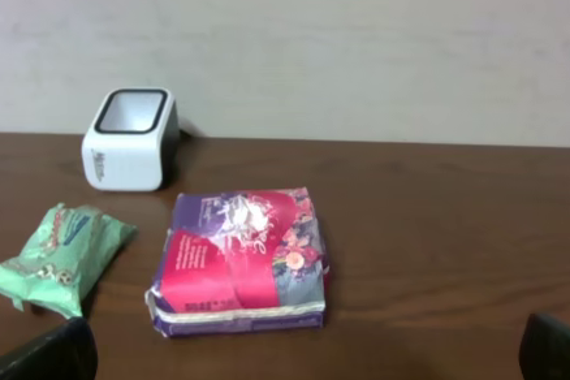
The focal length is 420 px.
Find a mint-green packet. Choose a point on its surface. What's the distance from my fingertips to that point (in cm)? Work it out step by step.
Where the fingertips would meet: at (301, 357), depth: about 9.5 cm
Mint-green packet: at (47, 277), depth: about 30.9 cm
Ahead = object depth - fingertip depth = 30.9 - 9.5 = 21.4 cm
Right of the fingertips: about -18.7 cm
Down from the fingertips: about 2.1 cm
Total distance = sqrt(ahead^2 + right^2 + down^2) = sqrt(21.4^2 + (-18.7)^2 + 2.1^2) = 28.5 cm
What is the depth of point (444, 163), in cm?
55.6
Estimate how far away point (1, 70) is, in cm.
56.7
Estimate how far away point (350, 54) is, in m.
0.547
